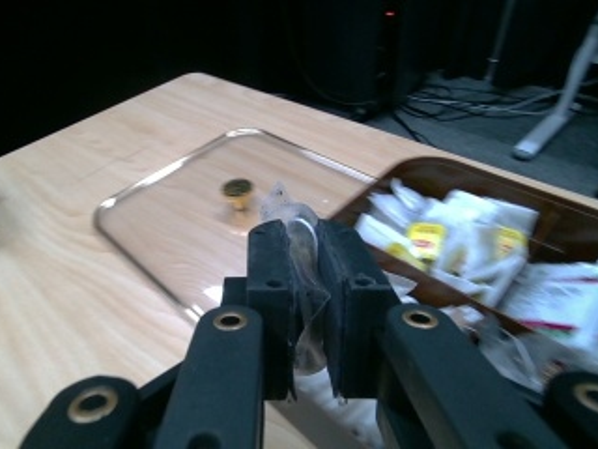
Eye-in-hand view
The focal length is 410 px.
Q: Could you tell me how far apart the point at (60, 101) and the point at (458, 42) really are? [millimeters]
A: Approximately 1767 millimeters.
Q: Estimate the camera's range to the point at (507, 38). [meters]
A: Approximately 1.844 meters.
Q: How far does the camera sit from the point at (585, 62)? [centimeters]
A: Approximately 157.4 centimeters.
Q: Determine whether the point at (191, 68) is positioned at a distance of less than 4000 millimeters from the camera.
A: Yes.
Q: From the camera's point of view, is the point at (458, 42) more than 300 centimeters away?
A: No.
